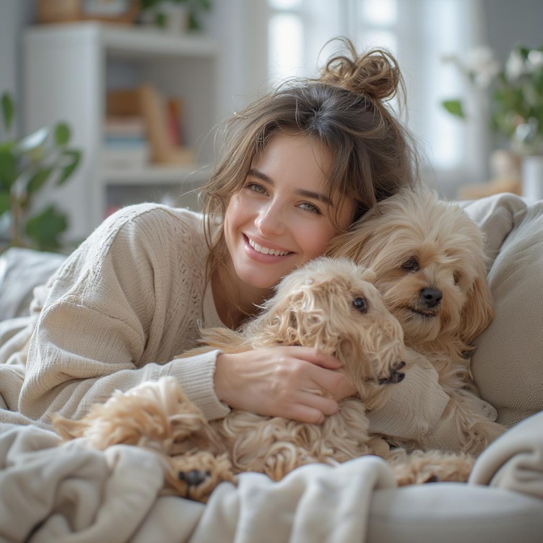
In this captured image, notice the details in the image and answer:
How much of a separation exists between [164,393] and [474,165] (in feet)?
15.8

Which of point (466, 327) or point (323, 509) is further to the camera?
point (466, 327)

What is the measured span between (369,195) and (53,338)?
774 mm

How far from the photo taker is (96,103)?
3543mm

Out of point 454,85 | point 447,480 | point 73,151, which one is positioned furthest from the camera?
point 454,85

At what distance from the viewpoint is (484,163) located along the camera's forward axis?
5.61 m

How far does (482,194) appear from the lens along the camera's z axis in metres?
4.33

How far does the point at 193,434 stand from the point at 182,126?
11.1 ft

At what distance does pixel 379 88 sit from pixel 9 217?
2274mm

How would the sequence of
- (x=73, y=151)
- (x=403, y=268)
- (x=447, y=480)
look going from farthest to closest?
(x=73, y=151) → (x=403, y=268) → (x=447, y=480)

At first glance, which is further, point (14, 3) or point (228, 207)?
point (14, 3)

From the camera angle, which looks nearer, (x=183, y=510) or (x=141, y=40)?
(x=183, y=510)

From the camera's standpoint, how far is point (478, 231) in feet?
5.41

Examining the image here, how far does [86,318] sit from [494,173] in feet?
15.2

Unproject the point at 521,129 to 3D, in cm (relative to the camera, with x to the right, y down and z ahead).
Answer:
(158, -90, 455)

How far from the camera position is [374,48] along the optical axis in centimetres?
191

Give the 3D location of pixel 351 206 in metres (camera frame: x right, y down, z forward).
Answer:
(0.19, -0.15, 1.71)

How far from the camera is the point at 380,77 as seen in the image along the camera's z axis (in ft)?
5.81

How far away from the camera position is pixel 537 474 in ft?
3.55

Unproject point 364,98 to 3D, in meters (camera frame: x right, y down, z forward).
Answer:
(0.23, -0.42, 1.76)

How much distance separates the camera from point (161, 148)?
4.02 m

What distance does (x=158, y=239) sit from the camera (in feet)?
5.40

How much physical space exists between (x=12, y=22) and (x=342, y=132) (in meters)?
2.72
